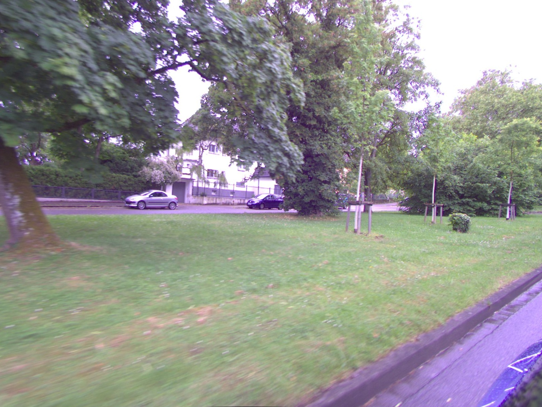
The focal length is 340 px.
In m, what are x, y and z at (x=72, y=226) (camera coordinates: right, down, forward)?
(-5.91, 0.65, 9.65)

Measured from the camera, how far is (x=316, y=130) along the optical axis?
17.9 metres

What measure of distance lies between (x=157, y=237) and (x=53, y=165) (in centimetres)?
3575

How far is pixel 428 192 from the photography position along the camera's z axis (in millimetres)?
29806

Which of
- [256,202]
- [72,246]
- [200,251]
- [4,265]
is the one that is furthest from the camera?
[256,202]

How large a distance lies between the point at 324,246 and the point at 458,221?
29.4 feet

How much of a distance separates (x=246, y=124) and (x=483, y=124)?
4434cm

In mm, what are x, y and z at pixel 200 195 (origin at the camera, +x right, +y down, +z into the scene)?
(-6975, -713, 32805)

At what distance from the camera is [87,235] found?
8172 millimetres

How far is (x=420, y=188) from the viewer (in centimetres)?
3010

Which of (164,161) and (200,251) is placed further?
(164,161)

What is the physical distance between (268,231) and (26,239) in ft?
22.8

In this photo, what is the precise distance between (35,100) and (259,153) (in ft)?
13.7

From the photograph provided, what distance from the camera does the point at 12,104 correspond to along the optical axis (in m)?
4.60

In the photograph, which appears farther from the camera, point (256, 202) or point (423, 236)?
point (256, 202)

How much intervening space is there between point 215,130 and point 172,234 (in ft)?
37.9

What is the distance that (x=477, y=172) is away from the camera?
28.0 m

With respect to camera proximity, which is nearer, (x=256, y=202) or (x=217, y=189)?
(x=256, y=202)

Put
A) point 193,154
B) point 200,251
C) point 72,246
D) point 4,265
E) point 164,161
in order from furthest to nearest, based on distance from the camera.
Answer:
point 193,154 → point 164,161 → point 200,251 → point 72,246 → point 4,265

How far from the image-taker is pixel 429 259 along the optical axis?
7.36m

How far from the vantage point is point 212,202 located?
33.5 m

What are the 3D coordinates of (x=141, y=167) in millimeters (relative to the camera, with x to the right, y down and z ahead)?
(-11077, -3007, 28077)

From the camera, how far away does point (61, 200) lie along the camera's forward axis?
76.7ft
